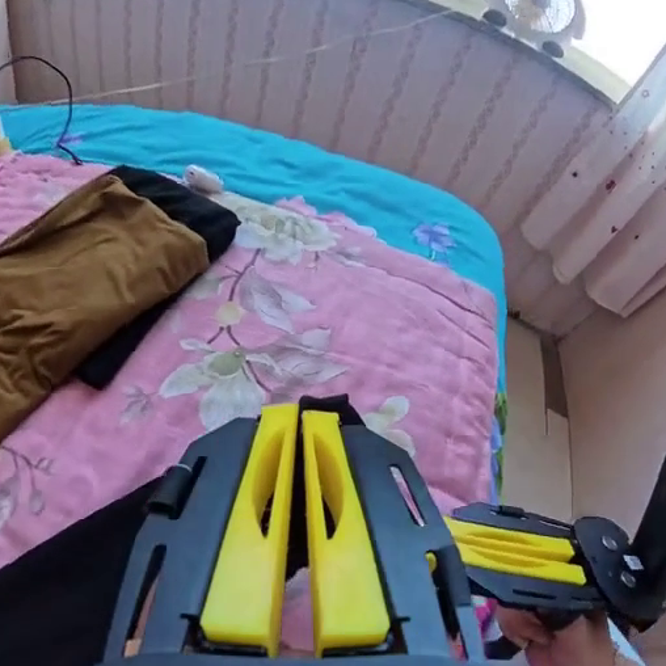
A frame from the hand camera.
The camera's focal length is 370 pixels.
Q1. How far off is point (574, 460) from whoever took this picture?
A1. 1.210 m.

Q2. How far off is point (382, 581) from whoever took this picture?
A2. 0.061 m.

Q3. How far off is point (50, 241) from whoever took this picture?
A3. 0.341 m.

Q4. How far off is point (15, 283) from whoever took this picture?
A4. 0.298 m.

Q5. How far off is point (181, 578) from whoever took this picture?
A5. 0.056 m.

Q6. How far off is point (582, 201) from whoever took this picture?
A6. 1.025 m.

